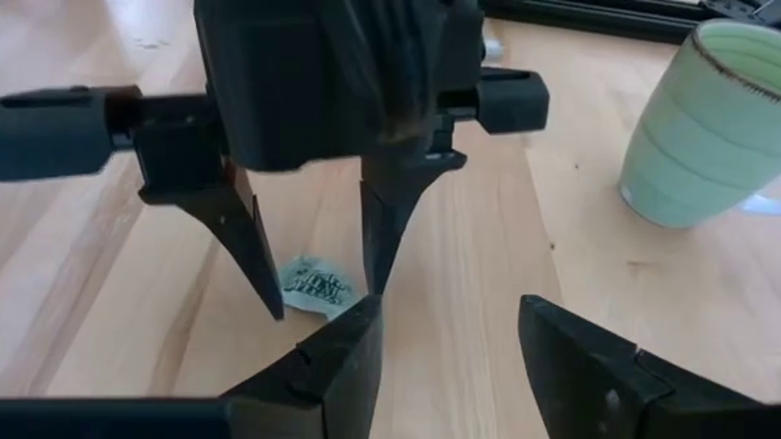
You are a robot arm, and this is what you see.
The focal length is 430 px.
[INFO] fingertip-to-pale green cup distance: 7.7 inches
